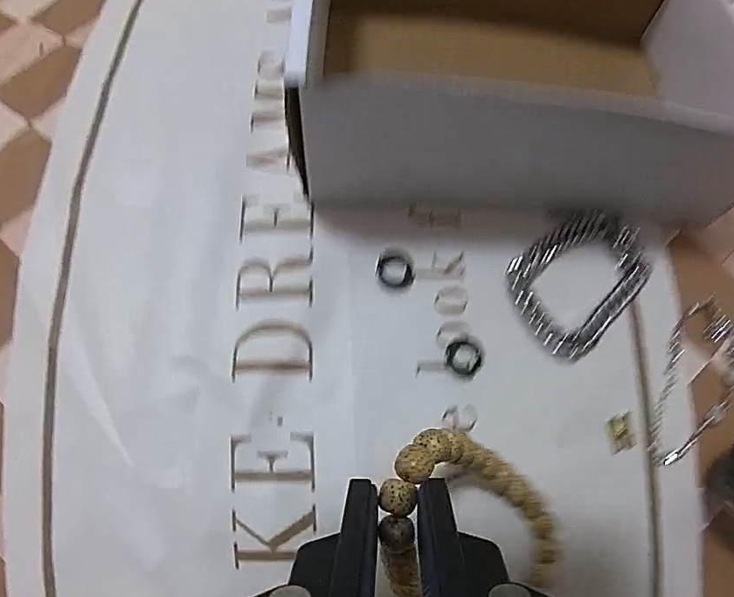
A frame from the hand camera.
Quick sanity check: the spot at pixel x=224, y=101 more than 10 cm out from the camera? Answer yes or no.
yes
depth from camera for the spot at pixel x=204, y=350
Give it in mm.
179 mm
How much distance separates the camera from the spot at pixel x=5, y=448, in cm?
16.3 cm
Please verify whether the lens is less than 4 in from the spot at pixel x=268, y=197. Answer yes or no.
no
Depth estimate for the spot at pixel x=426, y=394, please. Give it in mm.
178 mm
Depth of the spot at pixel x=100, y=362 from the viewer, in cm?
17.6 cm
